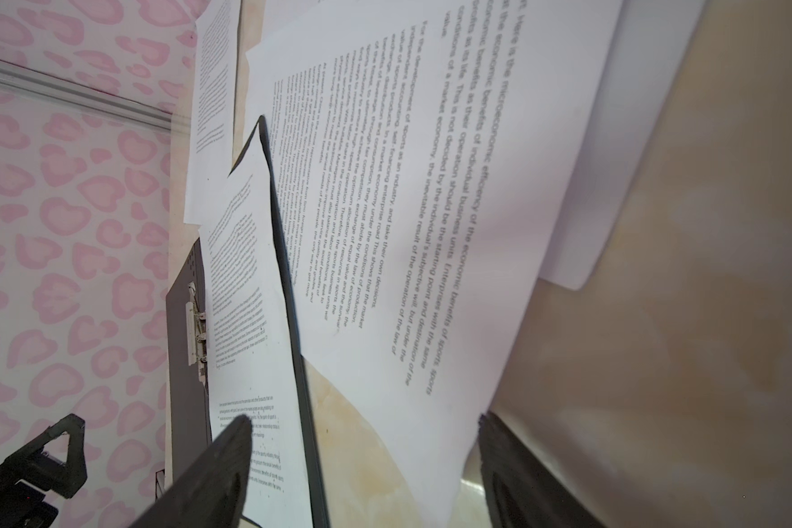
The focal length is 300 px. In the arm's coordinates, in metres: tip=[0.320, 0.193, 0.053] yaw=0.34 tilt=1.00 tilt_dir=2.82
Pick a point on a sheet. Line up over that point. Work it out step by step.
Sheet: pixel (426, 110)
Where the gripper would land: (442, 397)
Error right in the picture ≈ -0.005 m
Error up in the picture ≈ 0.113 m
Picture right, in the arm's axes = (cos(yaw), sin(yaw)) = (cos(0.34), sin(0.34)) = (0.943, 0.333)
Picture up, in the arm's axes = (-sin(yaw), cos(yaw)) = (-0.333, 0.943)
Move = error right × picture right + error up × picture up = -0.005 × (0.943, 0.333) + 0.113 × (-0.333, 0.943) = (-0.042, 0.105) m
New position = tip + move = (0.320, 0.193) + (-0.042, 0.105) = (0.278, 0.298) m
Length of the move = √((-0.042)² + 0.105²) = 0.113 m
Lined up before the move (within 0.02 m)? 0.113 ≥ 0.02, so no
